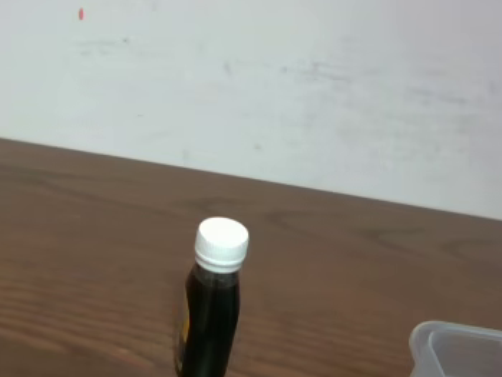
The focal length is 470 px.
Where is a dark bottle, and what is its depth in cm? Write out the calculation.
Pixel: (210, 316)
Edges: (184, 299), (239, 309)
Span in the image = √((239 - 184)² + (309 - 299)²) = 56 px
Real span ≈ 3.4 cm
Depth = focal length × real span / span in the image = 470 × 3.4 / 56 = 28.5 cm
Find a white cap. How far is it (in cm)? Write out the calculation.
Pixel: (221, 240)
Edges: (216, 271), (226, 219)
Span in the image = √((226 - 216)² + (271 - 219)²) = 53 px
Real span ≈ 3.1 cm
Depth = focal length × real span / span in the image = 470 × 3.1 / 53 = 27.5 cm
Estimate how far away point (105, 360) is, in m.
0.322
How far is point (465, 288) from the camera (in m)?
0.461
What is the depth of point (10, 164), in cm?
56.5
